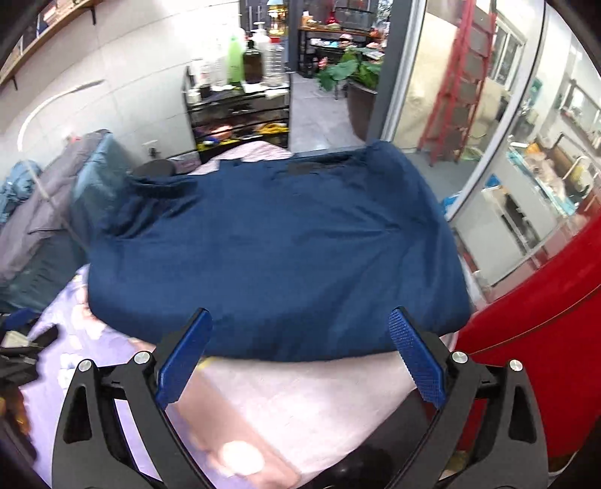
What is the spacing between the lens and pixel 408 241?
25.7 cm

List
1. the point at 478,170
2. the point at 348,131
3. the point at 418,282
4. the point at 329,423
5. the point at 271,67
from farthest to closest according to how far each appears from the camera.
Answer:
the point at 348,131, the point at 478,170, the point at 271,67, the point at 329,423, the point at 418,282

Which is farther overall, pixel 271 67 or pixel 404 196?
pixel 271 67

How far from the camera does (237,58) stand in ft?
1.938

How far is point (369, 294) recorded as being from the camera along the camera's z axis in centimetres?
22.7

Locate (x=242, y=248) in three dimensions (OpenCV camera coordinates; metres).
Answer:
(-0.063, 0.005, 0.254)

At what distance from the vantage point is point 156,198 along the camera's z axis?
1.012 feet

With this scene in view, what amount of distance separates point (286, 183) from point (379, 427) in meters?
0.415

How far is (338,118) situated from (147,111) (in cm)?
192.8

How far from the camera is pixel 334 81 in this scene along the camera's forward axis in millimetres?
1751

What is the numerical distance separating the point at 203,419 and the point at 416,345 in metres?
0.379

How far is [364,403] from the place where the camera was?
0.287 meters

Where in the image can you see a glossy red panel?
(545, 320)

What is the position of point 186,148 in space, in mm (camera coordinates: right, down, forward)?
(-695, -593, 1224)

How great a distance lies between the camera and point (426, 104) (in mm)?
1284

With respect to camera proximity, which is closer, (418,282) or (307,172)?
(418,282)

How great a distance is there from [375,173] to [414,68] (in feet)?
4.616

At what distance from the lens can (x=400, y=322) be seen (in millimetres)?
99
